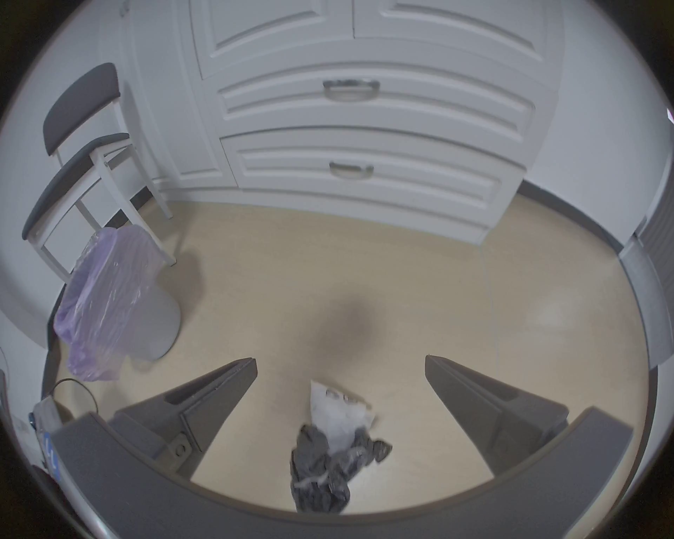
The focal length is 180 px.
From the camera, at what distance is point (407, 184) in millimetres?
386

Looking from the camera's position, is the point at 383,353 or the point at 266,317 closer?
the point at 383,353

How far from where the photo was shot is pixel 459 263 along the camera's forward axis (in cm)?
43.4

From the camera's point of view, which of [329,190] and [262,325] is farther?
[329,190]

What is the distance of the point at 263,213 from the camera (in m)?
0.572

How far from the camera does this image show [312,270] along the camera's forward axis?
430 mm

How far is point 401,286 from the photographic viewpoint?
39.9cm

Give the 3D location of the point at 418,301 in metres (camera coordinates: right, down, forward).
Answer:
(0.179, 0.068, 0.376)

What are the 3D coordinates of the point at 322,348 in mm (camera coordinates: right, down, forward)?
(-28, 147, 325)

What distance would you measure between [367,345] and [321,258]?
23.4 cm

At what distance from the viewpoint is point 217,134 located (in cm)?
38.6

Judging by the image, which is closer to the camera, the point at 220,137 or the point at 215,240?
the point at 220,137

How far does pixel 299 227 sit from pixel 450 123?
448 mm

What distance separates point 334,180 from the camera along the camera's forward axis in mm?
438

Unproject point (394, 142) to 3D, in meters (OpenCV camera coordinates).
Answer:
(0.118, -0.262, 0.317)

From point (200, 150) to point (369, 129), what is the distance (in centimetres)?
54.6

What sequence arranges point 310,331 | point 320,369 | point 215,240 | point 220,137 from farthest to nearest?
point 215,240, point 220,137, point 310,331, point 320,369

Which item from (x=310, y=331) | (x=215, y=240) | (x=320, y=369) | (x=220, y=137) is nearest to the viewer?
(x=320, y=369)

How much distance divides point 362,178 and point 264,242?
0.313 m

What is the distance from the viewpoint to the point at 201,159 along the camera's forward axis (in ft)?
1.546

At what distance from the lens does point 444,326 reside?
339mm

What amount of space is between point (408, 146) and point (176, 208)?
3.140ft

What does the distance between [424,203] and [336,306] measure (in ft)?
1.068
